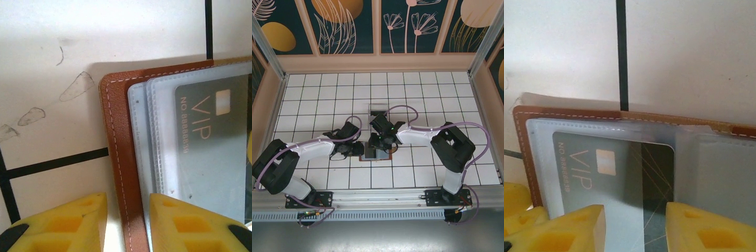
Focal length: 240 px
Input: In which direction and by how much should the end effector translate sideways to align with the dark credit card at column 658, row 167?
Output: 0.9 centimeters to the right
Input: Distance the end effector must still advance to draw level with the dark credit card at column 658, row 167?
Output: about 0.8 centimeters
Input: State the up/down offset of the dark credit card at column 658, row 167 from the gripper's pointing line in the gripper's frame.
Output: 1.7 centimeters up
